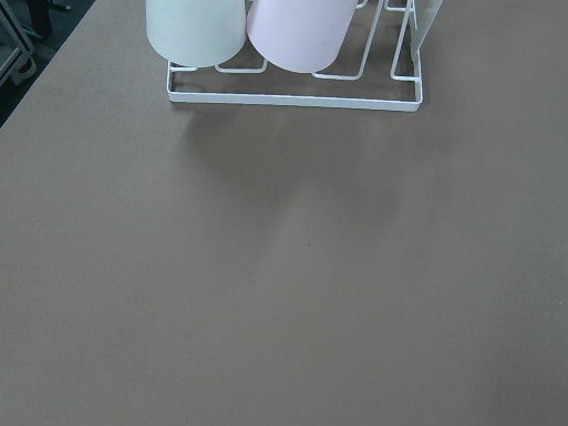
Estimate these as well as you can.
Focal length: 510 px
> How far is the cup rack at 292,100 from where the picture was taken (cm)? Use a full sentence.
Seen from the camera, the cup rack at 292,100 lies at a depth of 46.2 cm.
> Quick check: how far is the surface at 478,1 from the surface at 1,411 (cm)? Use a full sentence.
From the surface at 478,1 to the surface at 1,411 it is 55.8 cm.
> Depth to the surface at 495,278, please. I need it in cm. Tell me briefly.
The scene depth at the surface at 495,278 is 42.8 cm.
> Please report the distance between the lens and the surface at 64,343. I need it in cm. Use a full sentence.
Looking through the camera, the surface at 64,343 is about 38.6 cm away.
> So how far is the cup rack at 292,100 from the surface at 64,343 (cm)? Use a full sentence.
Going straight from the cup rack at 292,100 to the surface at 64,343 covers 27.5 cm.
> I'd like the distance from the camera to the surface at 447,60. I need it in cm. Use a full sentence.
The surface at 447,60 has a depth from the camera of 49.6 cm.
